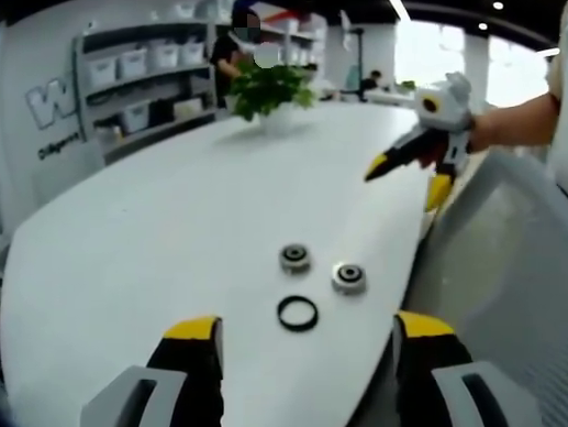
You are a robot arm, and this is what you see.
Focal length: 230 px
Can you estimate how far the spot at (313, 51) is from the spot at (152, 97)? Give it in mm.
approximately 2944 millimetres
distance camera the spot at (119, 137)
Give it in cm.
approximately 164.0 centimetres
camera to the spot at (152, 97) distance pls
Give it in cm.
approximately 211.9 centimetres
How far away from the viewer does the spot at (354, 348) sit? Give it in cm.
approximately 20.1 centimetres
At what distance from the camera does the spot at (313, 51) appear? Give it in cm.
approximately 349.5 centimetres
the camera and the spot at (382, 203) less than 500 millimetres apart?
yes
